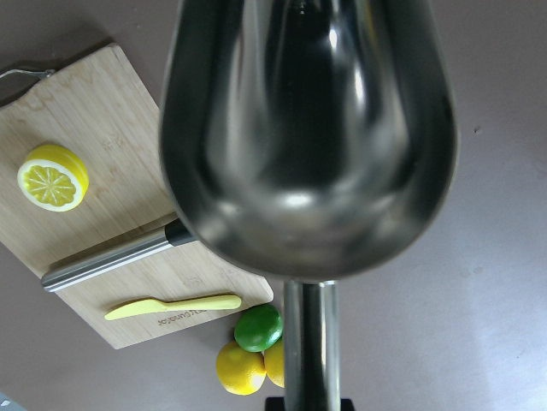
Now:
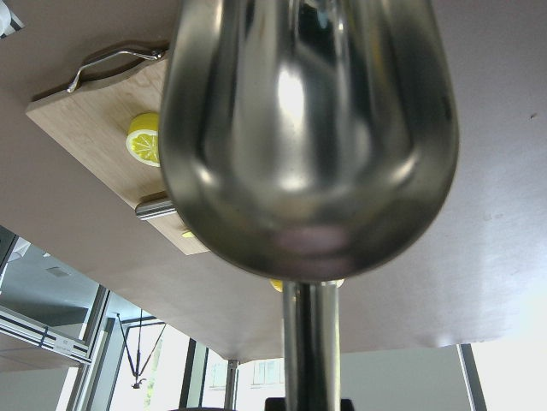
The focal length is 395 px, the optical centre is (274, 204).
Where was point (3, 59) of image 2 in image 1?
out of view
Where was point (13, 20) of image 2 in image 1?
out of view
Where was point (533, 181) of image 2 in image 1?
[504, 218]
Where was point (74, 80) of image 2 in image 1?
out of view
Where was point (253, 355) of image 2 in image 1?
out of view
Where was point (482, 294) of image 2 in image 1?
[490, 390]
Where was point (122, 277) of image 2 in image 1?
[43, 391]
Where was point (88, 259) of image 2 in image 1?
out of view
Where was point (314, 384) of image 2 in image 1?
on the gripper
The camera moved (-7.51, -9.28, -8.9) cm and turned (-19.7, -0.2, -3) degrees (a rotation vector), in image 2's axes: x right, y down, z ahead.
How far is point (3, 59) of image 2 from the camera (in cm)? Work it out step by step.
Match in image 1: out of view, so can't triangulate
Depth by eye ≈ 39.1 cm
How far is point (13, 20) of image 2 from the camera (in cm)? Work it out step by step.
Match in image 1: out of view, so can't triangulate
Depth by eye ≈ 35.8 cm
